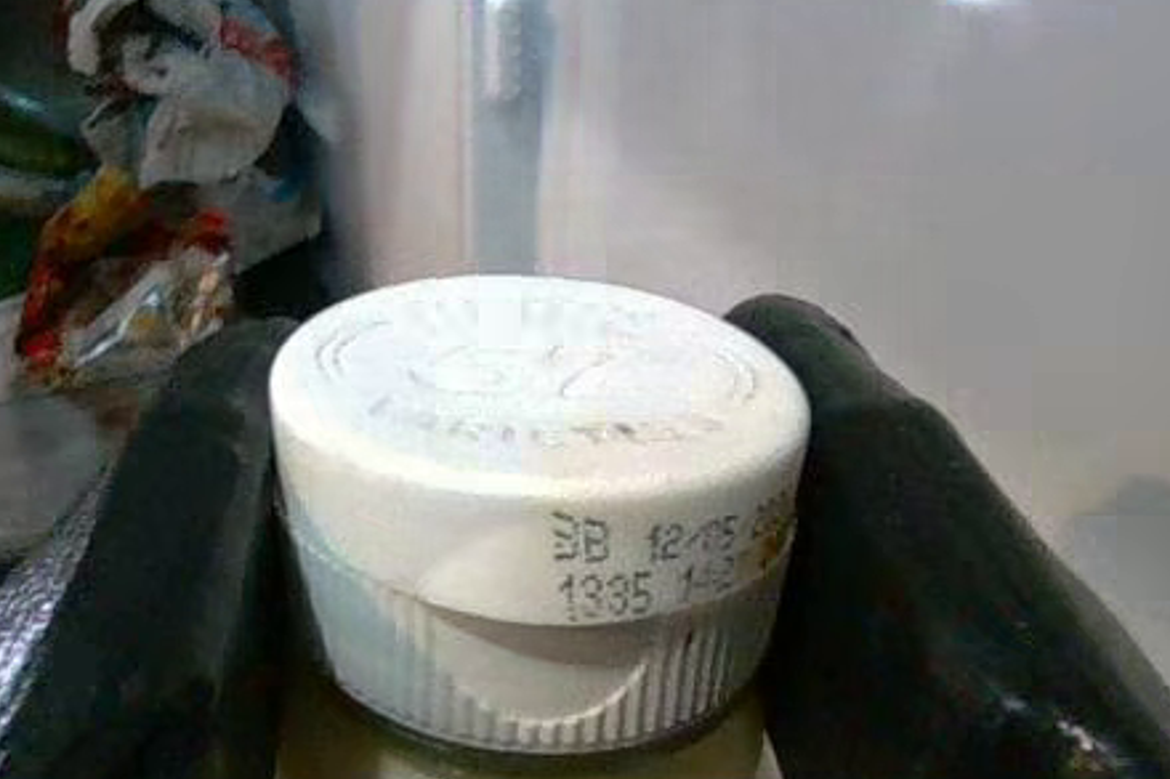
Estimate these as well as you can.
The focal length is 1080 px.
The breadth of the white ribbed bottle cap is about 3.2 centimeters.
